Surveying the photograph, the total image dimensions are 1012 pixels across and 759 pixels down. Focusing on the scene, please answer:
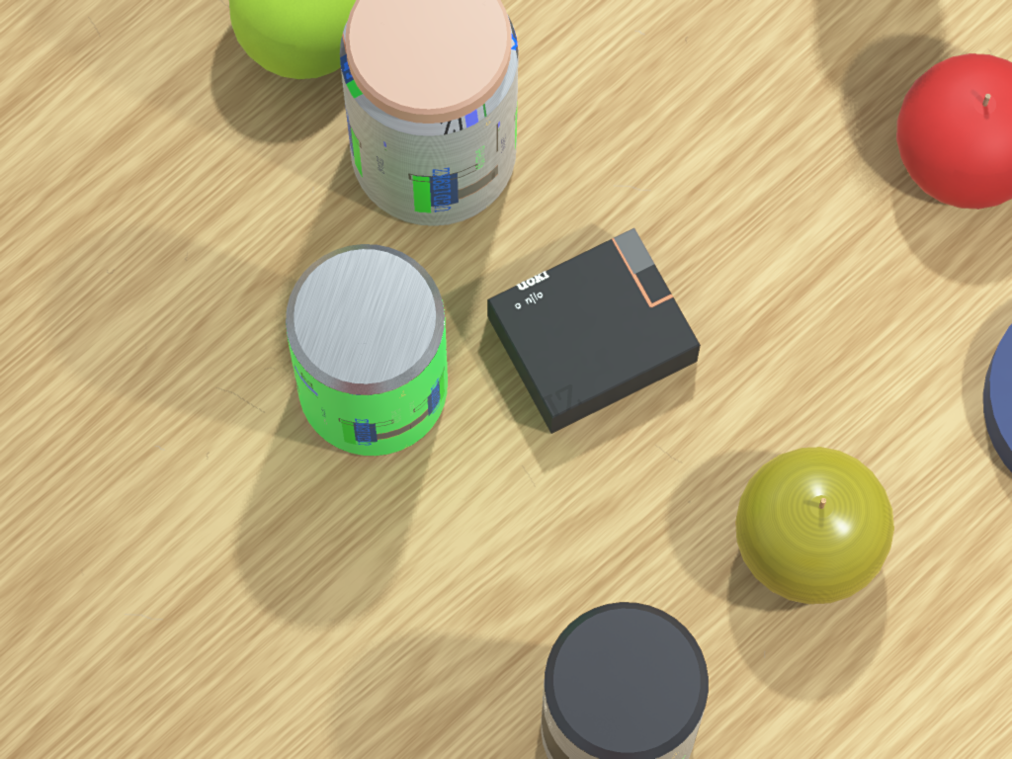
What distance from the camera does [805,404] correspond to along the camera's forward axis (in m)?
1.605

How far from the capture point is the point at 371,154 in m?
1.565

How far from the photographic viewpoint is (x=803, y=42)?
1664 mm

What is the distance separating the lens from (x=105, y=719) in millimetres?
1556

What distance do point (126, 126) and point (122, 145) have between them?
1.1 cm

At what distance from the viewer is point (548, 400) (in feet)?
5.169

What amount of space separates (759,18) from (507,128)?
0.590ft

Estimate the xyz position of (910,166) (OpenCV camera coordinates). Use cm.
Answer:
(20.0, -10.5, 160.2)

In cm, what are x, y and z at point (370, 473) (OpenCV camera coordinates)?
(-6.7, 4.6, 159.3)

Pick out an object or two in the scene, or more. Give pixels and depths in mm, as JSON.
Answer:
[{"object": "box", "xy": [593, 330], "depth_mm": 1587}, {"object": "jar", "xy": [431, 105], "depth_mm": 1494}]

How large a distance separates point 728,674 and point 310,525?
21.6cm

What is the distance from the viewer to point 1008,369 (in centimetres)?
158.6

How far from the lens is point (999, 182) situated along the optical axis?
1585 millimetres

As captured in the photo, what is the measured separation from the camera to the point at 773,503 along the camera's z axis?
59.97 inches

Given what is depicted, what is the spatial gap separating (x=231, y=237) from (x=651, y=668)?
337 millimetres
